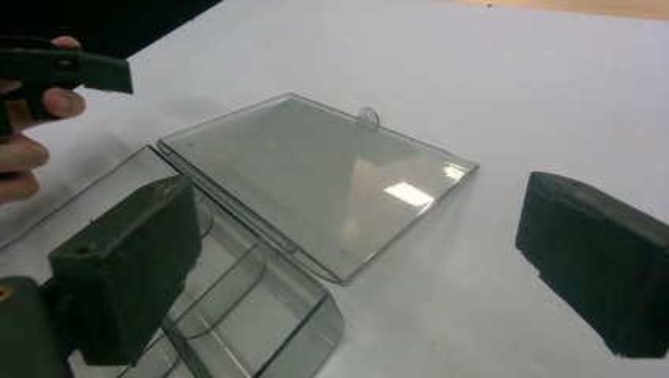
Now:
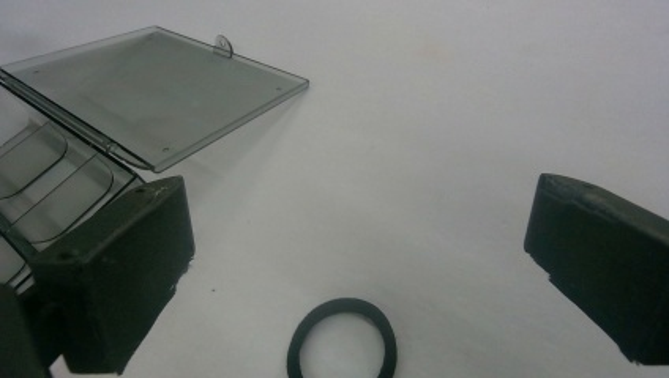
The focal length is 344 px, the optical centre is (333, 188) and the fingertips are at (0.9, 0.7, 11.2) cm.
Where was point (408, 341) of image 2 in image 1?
out of view
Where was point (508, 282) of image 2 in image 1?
out of view
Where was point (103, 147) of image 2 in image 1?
[280, 247]
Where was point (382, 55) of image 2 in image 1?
[564, 137]
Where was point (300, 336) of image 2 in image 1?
out of view
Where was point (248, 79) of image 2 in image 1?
[403, 158]
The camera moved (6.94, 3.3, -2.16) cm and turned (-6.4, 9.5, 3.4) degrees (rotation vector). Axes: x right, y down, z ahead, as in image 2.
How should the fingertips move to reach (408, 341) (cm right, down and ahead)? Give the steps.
Same point in image 1: out of view, so can't triangulate
Depth ≈ 14.3 cm
Right of the camera = (x - centre x) * depth / focal length = (408 - 333) * 14.3 / 344 = 3.1 cm
Down from the camera = (y - centre y) * depth / focal length = (341 - 188) * 14.3 / 344 = 6.4 cm
Offset = (right, down, depth) - fingertips = (3.1, 6.4, 14.3) - (0.9, 0.7, 11.2) = (2.2, 5.7, 3.1) cm
Between the fingers? no
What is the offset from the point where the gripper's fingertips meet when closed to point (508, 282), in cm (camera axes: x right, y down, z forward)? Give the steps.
Same point in image 1: out of view, so can't triangulate
Depth ≈ 15.0 cm
Right of the camera = (x - centre x) * depth / focal length = (508 - 333) * 15.0 / 344 = 7.6 cm
Down from the camera = (y - centre y) * depth / focal length = (282 - 188) * 15.0 / 344 = 4.1 cm
Offset = (right, down, depth) - fingertips = (7.6, 4.1, 15.0) - (0.9, 0.7, 11.2) = (6.7, 3.4, 3.8) cm
Between the fingers? no
